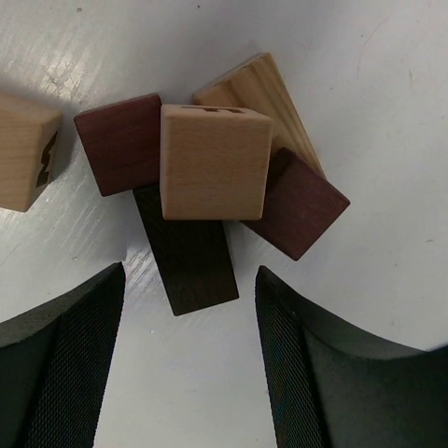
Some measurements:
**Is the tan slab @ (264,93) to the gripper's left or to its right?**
The answer is right.

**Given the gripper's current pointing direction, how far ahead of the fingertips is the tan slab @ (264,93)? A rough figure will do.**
0.03 m from the fingertips.

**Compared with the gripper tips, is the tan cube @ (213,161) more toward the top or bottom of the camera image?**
The tan cube @ (213,161) is closer to the top edge than the gripper tips.

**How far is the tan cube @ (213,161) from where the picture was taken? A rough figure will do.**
Roughly 0.10 m from the viewpoint.

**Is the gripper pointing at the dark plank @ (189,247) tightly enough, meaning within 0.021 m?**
yes

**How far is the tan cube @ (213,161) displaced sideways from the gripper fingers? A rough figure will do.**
Just about 0.01 m right.

